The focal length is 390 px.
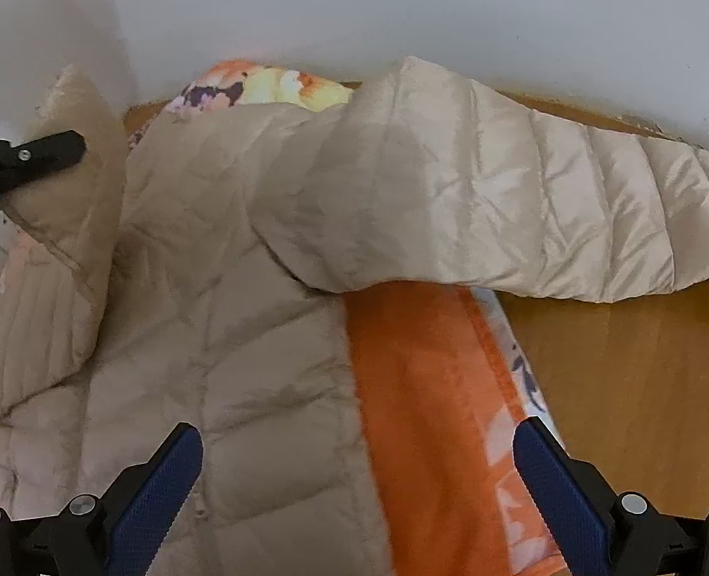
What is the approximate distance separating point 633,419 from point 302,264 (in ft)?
0.657

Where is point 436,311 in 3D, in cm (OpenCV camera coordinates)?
(4.5, 1.2, 20.8)

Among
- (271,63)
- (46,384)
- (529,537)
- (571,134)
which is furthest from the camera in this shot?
(271,63)

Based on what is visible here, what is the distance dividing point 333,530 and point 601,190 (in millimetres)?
242

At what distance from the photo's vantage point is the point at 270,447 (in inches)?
7.50

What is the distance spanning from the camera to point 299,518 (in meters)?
0.156

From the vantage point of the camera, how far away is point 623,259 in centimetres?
18.3

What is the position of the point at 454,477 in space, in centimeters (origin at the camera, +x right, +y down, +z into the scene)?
(4.6, 8.7, 16.0)

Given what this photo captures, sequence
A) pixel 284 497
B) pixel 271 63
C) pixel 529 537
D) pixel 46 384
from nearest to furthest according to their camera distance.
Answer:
pixel 529 537, pixel 284 497, pixel 46 384, pixel 271 63

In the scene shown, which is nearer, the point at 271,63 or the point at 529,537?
the point at 529,537

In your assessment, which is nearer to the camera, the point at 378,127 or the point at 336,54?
the point at 378,127

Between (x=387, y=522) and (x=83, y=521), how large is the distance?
0.141m

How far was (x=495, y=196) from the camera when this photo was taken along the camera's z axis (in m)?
0.194

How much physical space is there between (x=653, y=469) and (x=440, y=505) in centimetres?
11.7

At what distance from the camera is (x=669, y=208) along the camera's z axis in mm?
184

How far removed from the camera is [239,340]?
235 mm

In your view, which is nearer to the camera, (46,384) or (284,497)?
(284,497)

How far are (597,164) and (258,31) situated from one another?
0.357 meters

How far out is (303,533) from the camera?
14.9cm

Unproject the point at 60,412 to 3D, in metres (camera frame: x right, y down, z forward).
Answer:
(-0.282, 0.110, 0.277)

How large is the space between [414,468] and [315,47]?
1.276ft

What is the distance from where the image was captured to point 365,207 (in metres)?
0.198

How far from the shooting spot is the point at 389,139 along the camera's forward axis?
0.201 m
